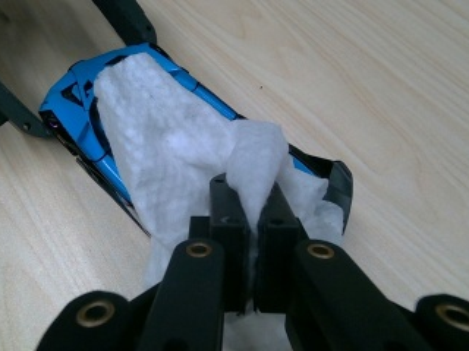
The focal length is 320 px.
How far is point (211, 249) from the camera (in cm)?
6.9
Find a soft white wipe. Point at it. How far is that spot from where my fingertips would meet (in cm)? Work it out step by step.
Where the fingertips would meet: pixel (234, 194), depth ~ 11.2 cm
Soft white wipe: pixel (178, 144), depth ~ 10.4 cm
Ahead = object depth - fingertip depth = 10.4 - 11.2 = -0.8 cm
Right of the fingertips ~ -1.9 cm
Down from the fingertips ~ -1.7 cm
Total distance = sqrt(ahead**2 + right**2 + down**2) = sqrt((-0.8)**2 + (-1.9)**2 + (-1.7)**2) = 2.7 cm
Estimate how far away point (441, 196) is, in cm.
14.8
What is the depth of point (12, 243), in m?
0.137
